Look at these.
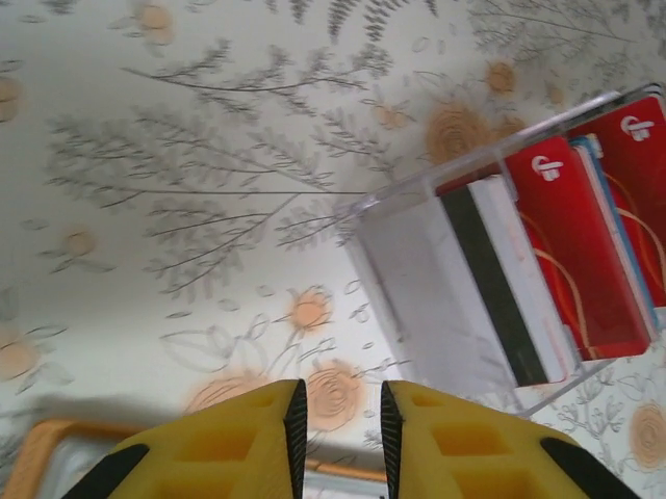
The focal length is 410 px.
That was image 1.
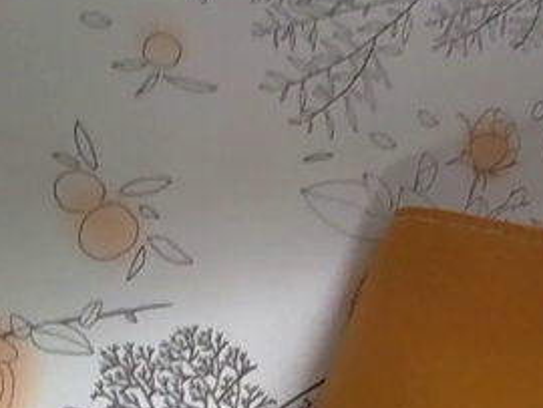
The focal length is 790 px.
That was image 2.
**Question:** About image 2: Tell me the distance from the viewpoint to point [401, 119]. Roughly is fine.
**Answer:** approx. 0.20 m

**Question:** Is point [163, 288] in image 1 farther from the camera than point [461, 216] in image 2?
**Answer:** no

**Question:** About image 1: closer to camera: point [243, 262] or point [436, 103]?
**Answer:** point [243, 262]

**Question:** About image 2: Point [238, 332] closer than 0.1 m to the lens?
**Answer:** no

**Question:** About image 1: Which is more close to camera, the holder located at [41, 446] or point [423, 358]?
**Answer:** the holder located at [41, 446]

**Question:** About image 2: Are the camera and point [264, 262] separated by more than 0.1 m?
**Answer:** yes

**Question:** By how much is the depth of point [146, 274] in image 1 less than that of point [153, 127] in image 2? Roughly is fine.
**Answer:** 0.03 m

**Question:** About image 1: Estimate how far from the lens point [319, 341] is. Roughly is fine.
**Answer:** approx. 0.17 m

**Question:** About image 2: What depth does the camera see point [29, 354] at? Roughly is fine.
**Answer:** approx. 0.16 m

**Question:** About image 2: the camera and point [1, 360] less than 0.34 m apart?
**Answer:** yes

